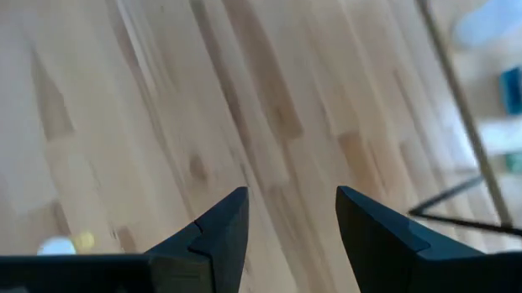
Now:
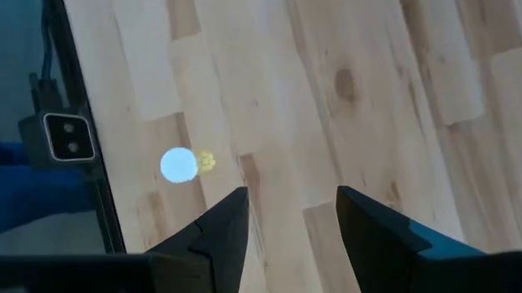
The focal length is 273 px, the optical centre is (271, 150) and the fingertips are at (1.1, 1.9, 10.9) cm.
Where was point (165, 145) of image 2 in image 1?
[42, 234]
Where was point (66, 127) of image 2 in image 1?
out of view
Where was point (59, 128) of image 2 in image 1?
out of view
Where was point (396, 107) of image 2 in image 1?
[234, 180]
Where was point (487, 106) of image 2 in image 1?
[290, 174]
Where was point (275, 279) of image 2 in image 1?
out of view
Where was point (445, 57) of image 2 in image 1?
[261, 144]
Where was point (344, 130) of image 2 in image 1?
[199, 200]
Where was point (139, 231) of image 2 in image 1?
out of view
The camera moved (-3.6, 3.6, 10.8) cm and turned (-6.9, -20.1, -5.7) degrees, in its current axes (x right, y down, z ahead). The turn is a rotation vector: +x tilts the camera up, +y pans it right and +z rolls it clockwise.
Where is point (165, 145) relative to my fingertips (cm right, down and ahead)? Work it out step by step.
Same point in image 1: (42, 234)
Lens distortion: small
Without the rotation = (42, 234) rotated by (6.9, 20.1, 5.7) degrees = (171, 173)
Disparity in y = 173 - 145 = 28 px
Pixels from centre = 173 - 150 = 23 px
Depth = (focal length * move down - pixels from centre * move ahead) / disparity = (273 * 3.6 - 23 * 10.8) / 28 = (982.8 - 248.4) / 28 = 734.4 / 28 = 26.2 cm
Right of the camera = (x - centre x) * depth / focal length = (165 - 271) * 26.2 / 273 = -10.2 cm
Down from the camera = (y - centre y) * depth / focal length = (145 - 150) * 26.2 / 273 = -0.5 cm
Offset = (right, down, depth) - fingertips = (-10.2, -0.5, 26.2) - (1.1, 1.9, 10.9) = (-11.3, -2.4, 15.3) cm
Would closing now pinch that exact spot? no
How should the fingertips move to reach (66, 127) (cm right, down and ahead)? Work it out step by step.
Same point in image 1: out of view, so can't triangulate
Depth by eye ≈ 24.3 cm
Right of the camera ≈ -18.5 cm
Down from the camera ≈ -2.2 cm
Offset = (right, down, depth) - fingertips = (-18.5, -2.2, 24.3) - (1.1, 1.9, 10.9) = (-19.6, -4.1, 13.4) cm
Would closing now pinch that exact spot? no
